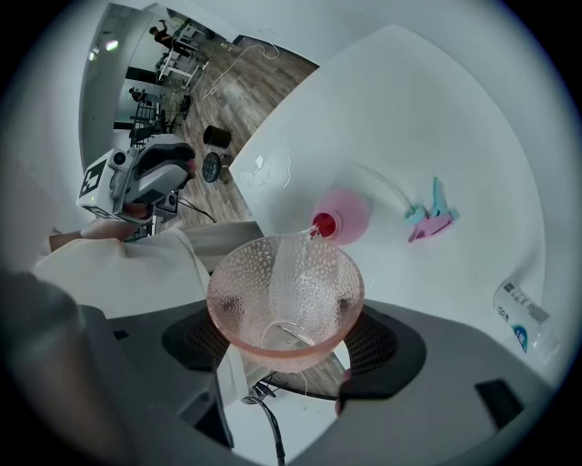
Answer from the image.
<question>Quick one: the container at pixel (351, 214) or the spot at pixel (360, 130), which is farther out from the camera? Reply in plain English.</question>
<answer>Looks like the spot at pixel (360, 130).</answer>
<question>Where along the depth axis is the spot at pixel (289, 267), counting from the camera? No need to be exact. Reply in plain English.</question>
<answer>I'd estimate 10 cm.</answer>
<question>depth of the cup at pixel (286, 291)
No need to be exact. Reply in plain English.</question>
<answer>10 cm, roughly.</answer>
<question>How much extra depth does the spot at pixel (235, 213) have over the spot at pixel (253, 282)? No need to be exact. Reply in plain English.</question>
<answer>About 148 cm.</answer>
<question>The cup at pixel (286, 291) is how far from the container at pixel (351, 214)? No need to be exact. Reply in plain English.</question>
<answer>9 cm</answer>
<question>How far back from the lens is the spot at pixel (277, 106)? No need to be exact. Reply in plain English.</question>
<answer>The camera is 27 cm from the spot at pixel (277, 106).</answer>
<question>Depth reading at the spot at pixel (316, 108)? No need to be exact. Reply in plain English.</question>
<answer>Somewhere near 23 cm.</answer>
<question>Compute the depth of the spot at pixel (275, 181) in camera coordinates. No need to be exact. Reply in plain English.</question>
<answer>Approximately 31 cm.</answer>
